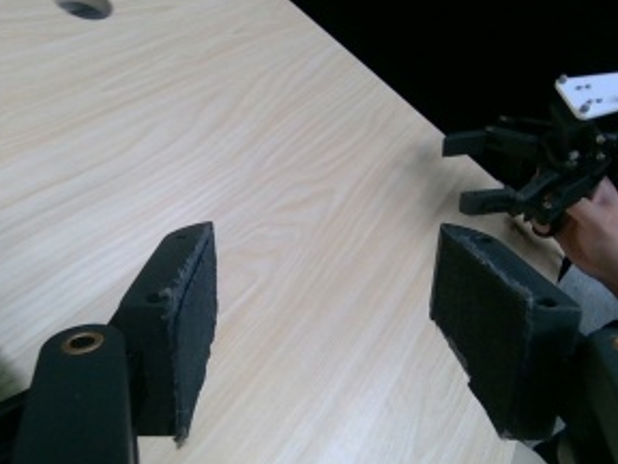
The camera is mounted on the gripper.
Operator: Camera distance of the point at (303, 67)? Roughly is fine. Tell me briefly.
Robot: Roughly 20in from the viewpoint.
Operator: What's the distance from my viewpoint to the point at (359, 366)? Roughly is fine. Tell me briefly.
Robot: Its depth is about 13in.
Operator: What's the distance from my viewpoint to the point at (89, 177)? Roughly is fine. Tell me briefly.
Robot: Its depth is about 12in.
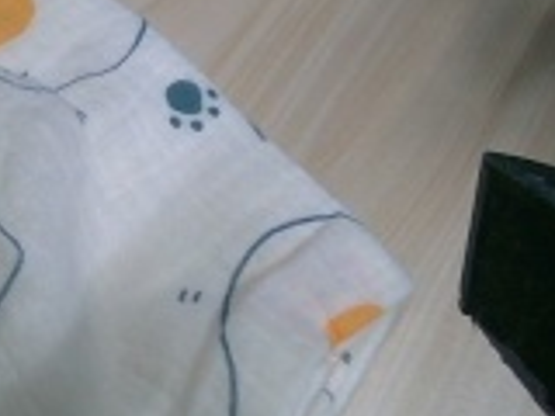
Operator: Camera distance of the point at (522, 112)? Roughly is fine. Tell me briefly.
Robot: Roughly 10in from the viewpoint.
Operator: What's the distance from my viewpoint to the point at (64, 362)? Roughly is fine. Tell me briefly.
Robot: Its depth is about 6in.
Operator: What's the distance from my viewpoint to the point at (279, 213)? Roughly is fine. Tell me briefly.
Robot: Its depth is about 7in.
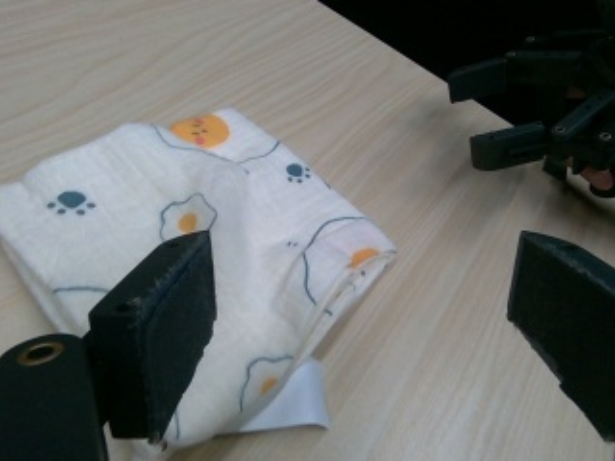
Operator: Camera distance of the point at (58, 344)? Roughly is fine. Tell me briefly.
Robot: Roughly 3in from the viewpoint.
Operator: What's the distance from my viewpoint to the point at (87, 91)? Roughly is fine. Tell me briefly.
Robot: Its depth is about 10in.
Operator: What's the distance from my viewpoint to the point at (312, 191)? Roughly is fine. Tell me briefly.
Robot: Its depth is about 9in.
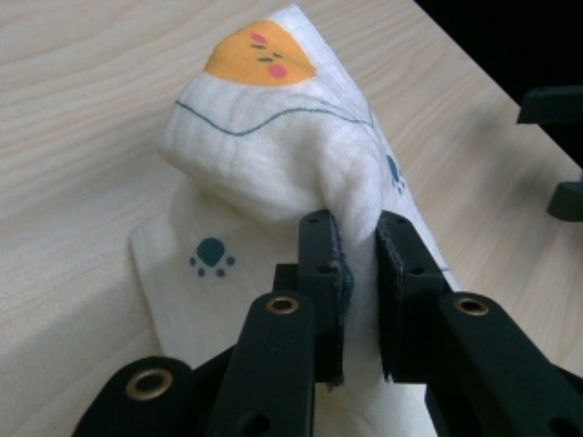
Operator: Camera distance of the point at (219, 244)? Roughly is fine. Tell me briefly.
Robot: Roughly 6in from the viewpoint.
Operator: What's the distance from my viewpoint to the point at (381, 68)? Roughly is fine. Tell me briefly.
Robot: Its depth is about 11in.
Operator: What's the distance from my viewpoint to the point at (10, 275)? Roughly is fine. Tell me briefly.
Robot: Its depth is about 5in.
